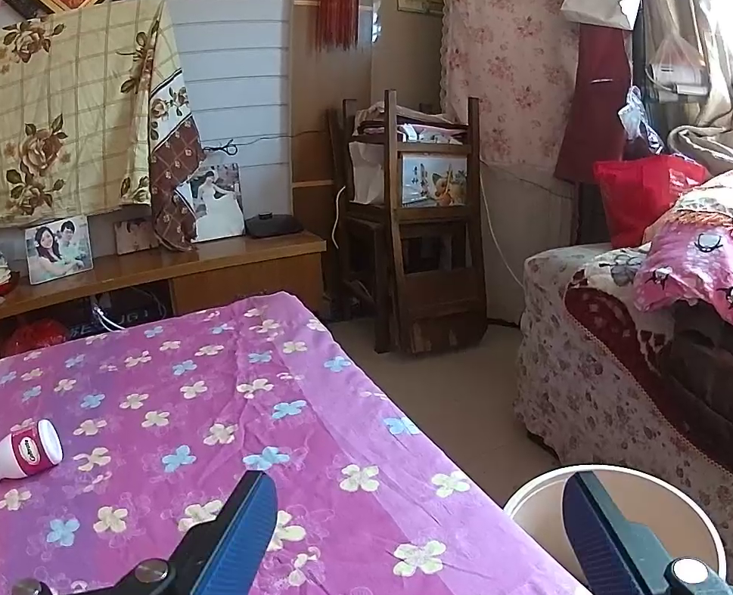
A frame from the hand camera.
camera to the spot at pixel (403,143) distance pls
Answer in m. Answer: 1.50m
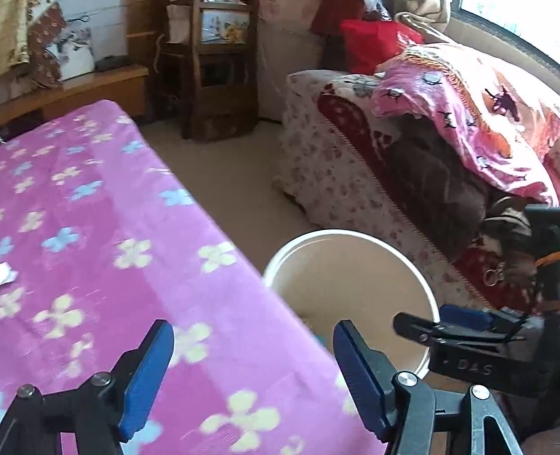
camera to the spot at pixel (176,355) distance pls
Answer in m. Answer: 0.18m
